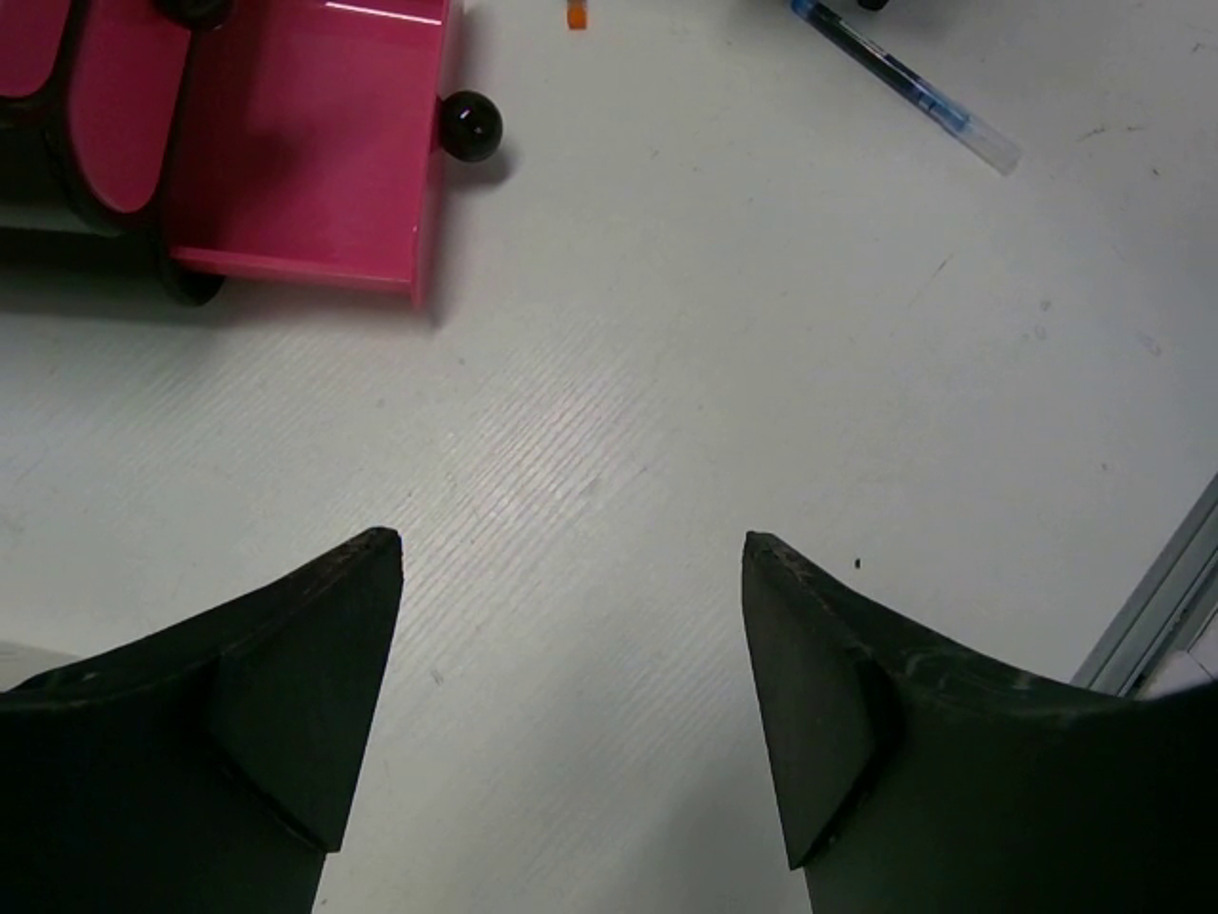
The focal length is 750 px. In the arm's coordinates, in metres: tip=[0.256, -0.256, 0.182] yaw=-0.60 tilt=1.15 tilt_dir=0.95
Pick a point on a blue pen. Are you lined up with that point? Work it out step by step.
Blue pen: at (910, 86)
Where the gripper would land if lowered straight down: (562, 611)
Offset right in the picture ≈ 0.173 m
Offset up in the picture ≈ 0.264 m
Picture right, in the arm's axes = (cos(yaw), sin(yaw)) = (cos(-0.60), sin(-0.60)) = (0.825, -0.565)
Picture up, in the arm's axes = (-sin(yaw), cos(yaw)) = (0.565, 0.825)
Move = offset right * picture right + offset up * picture up = 0.173 * (0.825, -0.565) + 0.264 * (0.565, 0.825) = (0.292, 0.120) m
New position = tip + move = (0.256, -0.256) + (0.292, 0.120) = (0.548, -0.136) m
Length of the move = sqrt(0.292^2 + 0.120^2) = 0.316 m
Lined up (within 0.02 m)? 0.316 >= 0.02, so no
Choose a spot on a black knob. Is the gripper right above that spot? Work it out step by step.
Black knob: at (471, 122)
Where the gripper would land if lowered straight down: (562, 611)
Offset right in the picture ≈ -0.045 m
Offset up in the picture ≈ 0.211 m
Picture right, in the arm's axes = (cos(yaw), sin(yaw)) = (cos(-0.60), sin(-0.60)) = (0.825, -0.565)
Picture up, in the arm's axes = (-sin(yaw), cos(yaw)) = (0.565, 0.825)
Move = offset right * picture right + offset up * picture up = -0.045 * (0.825, -0.565) + 0.211 * (0.565, 0.825) = (0.082, 0.199) m
New position = tip + move = (0.256, -0.256) + (0.082, 0.199) = (0.338, -0.057) m
Length of the move = sqrt(0.082^2 + 0.199^2) = 0.215 m
Lined up (within 0.02 m)? 0.215 >= 0.02, so no
